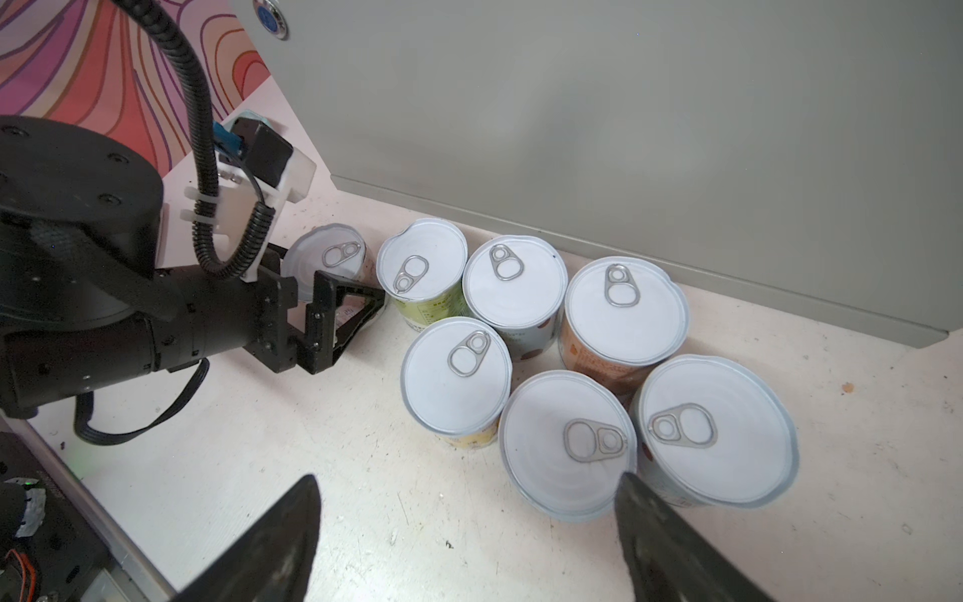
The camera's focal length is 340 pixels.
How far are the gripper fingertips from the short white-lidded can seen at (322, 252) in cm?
around 24.6 cm

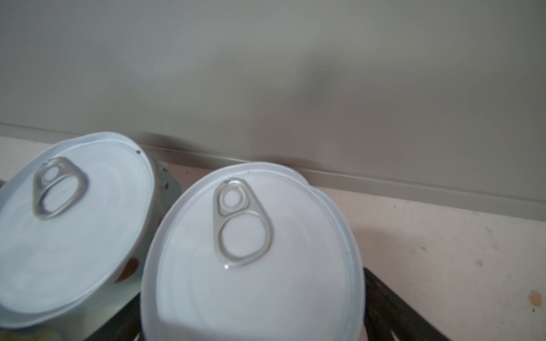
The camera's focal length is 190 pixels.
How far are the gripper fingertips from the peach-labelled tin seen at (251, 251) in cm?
around 3.3 cm

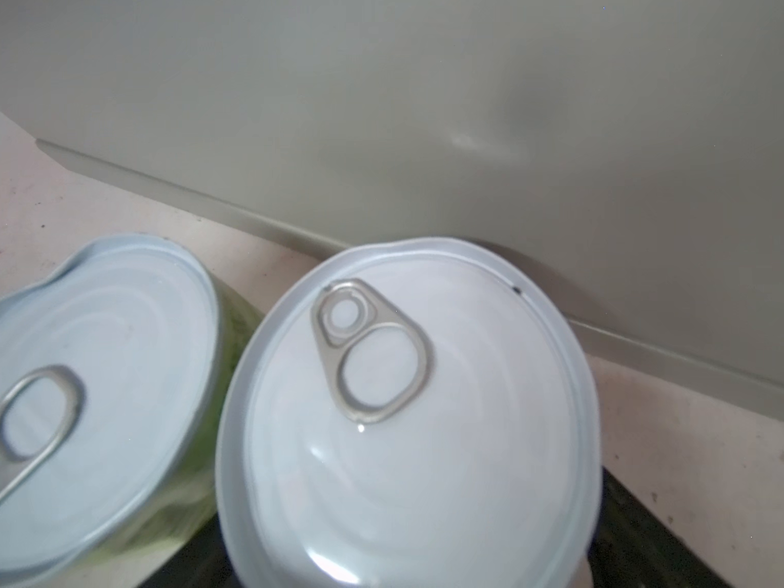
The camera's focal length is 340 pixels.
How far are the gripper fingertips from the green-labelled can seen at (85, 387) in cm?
around 8.4 cm

